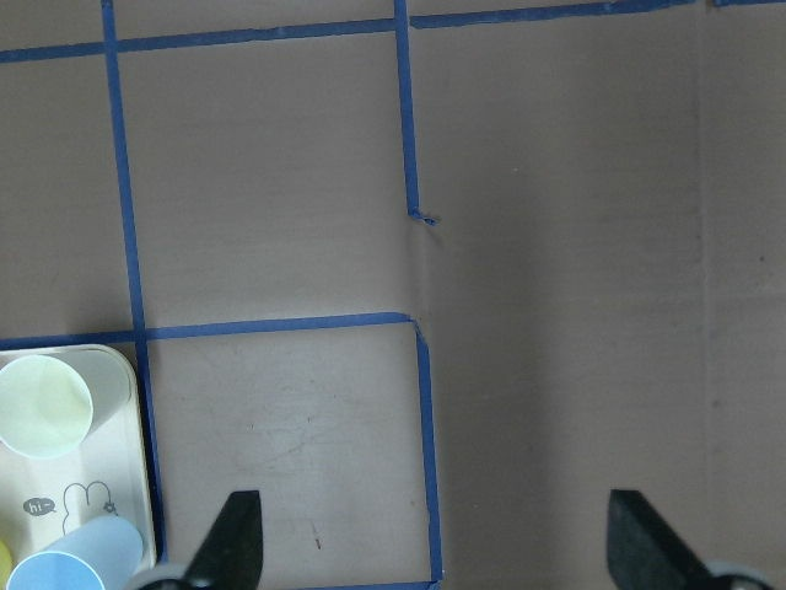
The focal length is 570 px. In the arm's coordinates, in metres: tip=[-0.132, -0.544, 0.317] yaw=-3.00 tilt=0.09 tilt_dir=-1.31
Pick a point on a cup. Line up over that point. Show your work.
Cup: at (58, 396)
Where the gripper would land: (418, 354)
Error right in the picture ≈ -0.310 m
Error up in the picture ≈ -0.032 m
Picture right, in the arm's axes = (cos(yaw), sin(yaw)) = (cos(-3.00), sin(-3.00)) = (-0.990, -0.141)
Picture up, in the arm's axes = (-sin(yaw), cos(yaw)) = (0.141, -0.990)
Move = error right × picture right + error up × picture up = -0.310 × (-0.990, -0.141) + (-0.032) × (0.141, -0.990) = (0.302, 0.075) m
Target = tip + move = (-0.132, -0.544) + (0.302, 0.075) = (0.170, -0.469) m
Length of the move = √(0.302² + 0.075²) = 0.311 m
Lined up before moving (within 0.02 m)? 0.311 ≥ 0.02, so no
